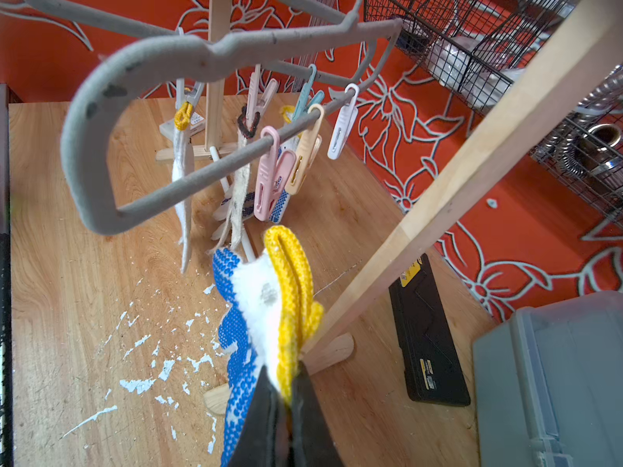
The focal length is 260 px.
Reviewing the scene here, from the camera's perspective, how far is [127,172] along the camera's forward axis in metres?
0.452

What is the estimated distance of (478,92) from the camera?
381 millimetres

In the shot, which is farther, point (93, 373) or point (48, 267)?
point (48, 267)

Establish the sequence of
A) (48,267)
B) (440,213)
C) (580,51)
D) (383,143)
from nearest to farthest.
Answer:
1. (580,51)
2. (440,213)
3. (48,267)
4. (383,143)

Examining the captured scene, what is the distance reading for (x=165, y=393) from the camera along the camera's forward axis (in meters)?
0.305

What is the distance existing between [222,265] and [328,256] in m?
0.382

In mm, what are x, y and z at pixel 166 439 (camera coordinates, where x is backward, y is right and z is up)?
(-283, -165, -217)

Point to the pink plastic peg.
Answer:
[269, 178]

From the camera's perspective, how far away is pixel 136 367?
0.306 meters

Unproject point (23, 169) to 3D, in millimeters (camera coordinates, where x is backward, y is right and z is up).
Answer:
(-384, -483, 100)

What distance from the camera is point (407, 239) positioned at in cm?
15.5

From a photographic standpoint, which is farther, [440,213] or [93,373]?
[93,373]

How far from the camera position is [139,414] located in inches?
11.24

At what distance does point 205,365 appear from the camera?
335mm

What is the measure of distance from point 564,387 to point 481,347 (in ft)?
0.408

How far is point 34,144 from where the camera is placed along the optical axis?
0.415 meters

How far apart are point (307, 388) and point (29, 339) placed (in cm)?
40.0

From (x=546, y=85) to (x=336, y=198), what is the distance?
0.508 meters
